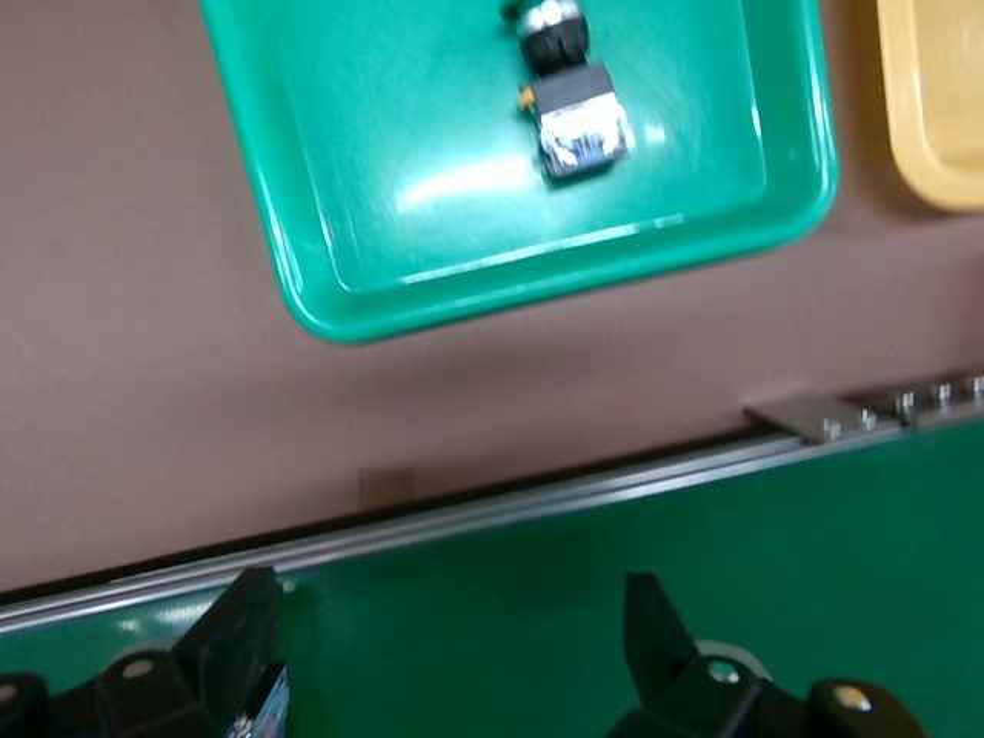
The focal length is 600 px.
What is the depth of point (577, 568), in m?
0.238
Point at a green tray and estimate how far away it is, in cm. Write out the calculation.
Pixel: (309, 231)
Edges: (248, 171), (837, 171)
Span in the image = 837 - 248 = 589 px
True span: about 25.6 cm
Distance from the camera = focal length * true span / span in the image = 600 * 25.6 / 589 = 26.1 cm
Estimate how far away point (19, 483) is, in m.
0.307
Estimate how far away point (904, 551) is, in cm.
23.6
